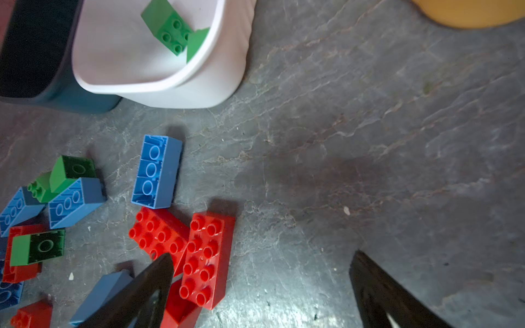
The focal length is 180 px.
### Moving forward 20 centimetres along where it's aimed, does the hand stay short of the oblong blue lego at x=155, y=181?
No.

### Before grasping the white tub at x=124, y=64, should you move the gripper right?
No.

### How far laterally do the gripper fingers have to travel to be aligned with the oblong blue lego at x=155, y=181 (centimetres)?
Left by 9.9 centimetres.

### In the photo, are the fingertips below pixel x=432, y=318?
No.

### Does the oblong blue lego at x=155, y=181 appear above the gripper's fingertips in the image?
Yes.

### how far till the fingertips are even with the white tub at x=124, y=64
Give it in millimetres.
168 millimetres.

